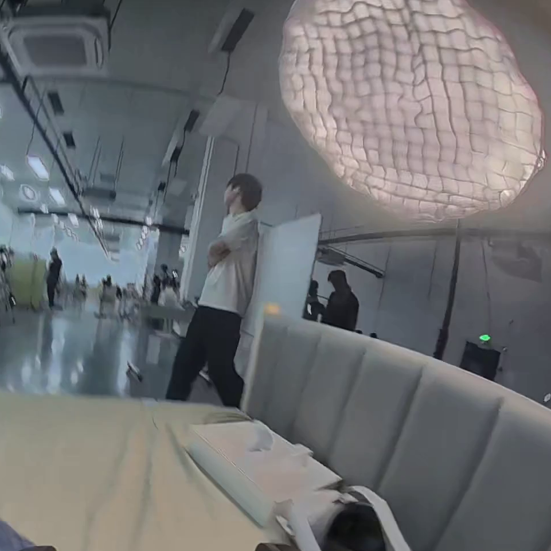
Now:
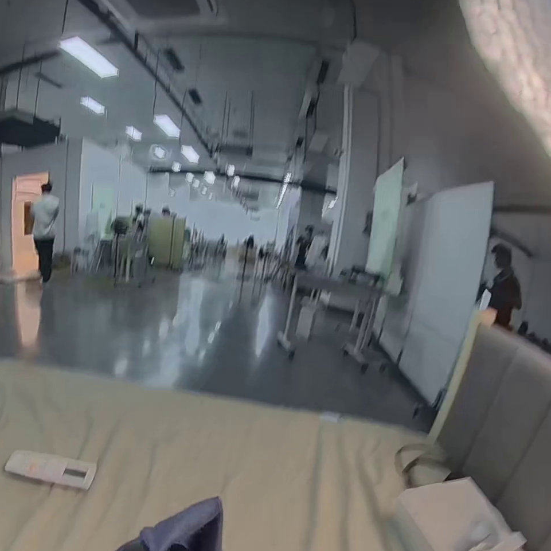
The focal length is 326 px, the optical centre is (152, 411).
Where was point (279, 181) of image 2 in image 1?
[140, 224]
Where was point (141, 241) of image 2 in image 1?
[3, 281]
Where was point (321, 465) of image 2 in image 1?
[135, 427]
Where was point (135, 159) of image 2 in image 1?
[4, 199]
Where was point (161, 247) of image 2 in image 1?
[22, 288]
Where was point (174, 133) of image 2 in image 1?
[44, 175]
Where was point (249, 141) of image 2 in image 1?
[114, 185]
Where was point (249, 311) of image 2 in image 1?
[107, 347]
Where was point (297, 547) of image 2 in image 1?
[109, 469]
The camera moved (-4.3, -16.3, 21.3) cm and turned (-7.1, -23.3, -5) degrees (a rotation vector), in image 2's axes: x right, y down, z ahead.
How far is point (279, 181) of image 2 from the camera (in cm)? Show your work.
In image 1: (140, 224)
Lens distortion: too large to triangulate
Depth ≈ 523.1 cm
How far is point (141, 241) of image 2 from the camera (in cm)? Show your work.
In image 1: (3, 281)
Lens distortion: too large to triangulate
Depth ≈ 598.1 cm
